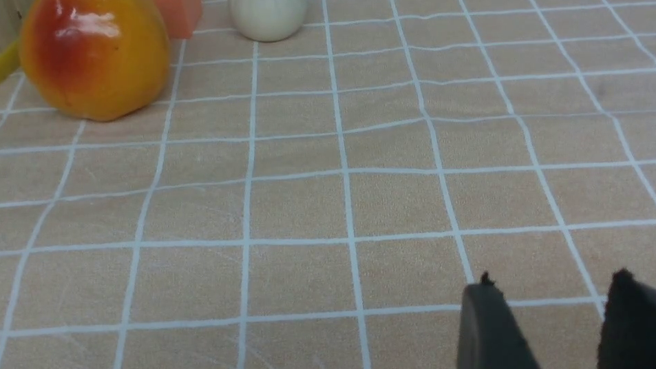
In the comparison between pixel column 523, row 243 and pixel column 439, row 13, the closer to the camera is pixel column 523, row 243.
Of pixel column 159, row 365 and pixel column 427, row 82, nearest the camera position is pixel column 159, row 365.
Looking through the camera, pixel column 522, row 244 is about 287 mm away.
The distance of pixel column 341, row 212 from pixel column 523, row 243 is about 84 mm.
Seen from the camera, pixel column 7, row 304 lies at a depth of 269 mm.
Pixel column 341, row 212 appears at a camera distance of 300 mm.
